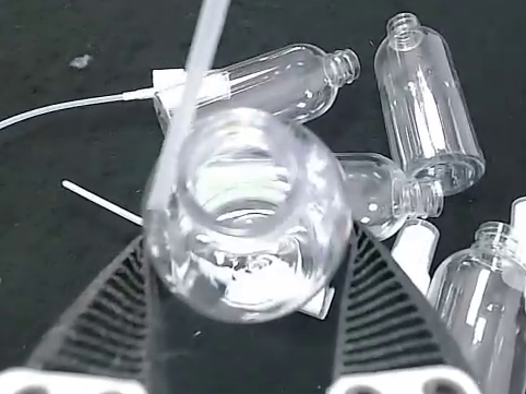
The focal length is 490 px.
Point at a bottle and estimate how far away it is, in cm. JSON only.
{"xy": [433, 143], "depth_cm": 23.1}
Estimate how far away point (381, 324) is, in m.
0.10
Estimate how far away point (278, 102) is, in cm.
24.6
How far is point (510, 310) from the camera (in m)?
0.20
